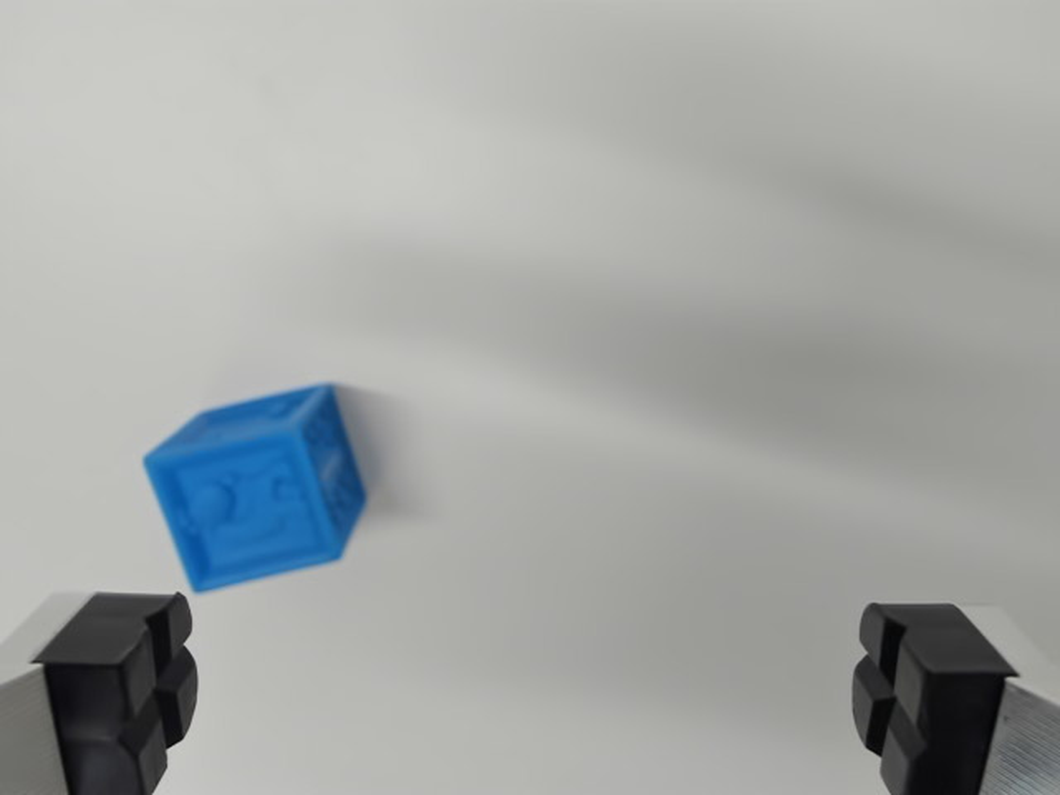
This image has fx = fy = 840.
Input: would the blue cube be more than 0.2 m across
Output: nope
